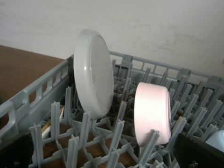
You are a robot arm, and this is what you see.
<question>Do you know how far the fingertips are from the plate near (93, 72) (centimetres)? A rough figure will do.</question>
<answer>16</answer>
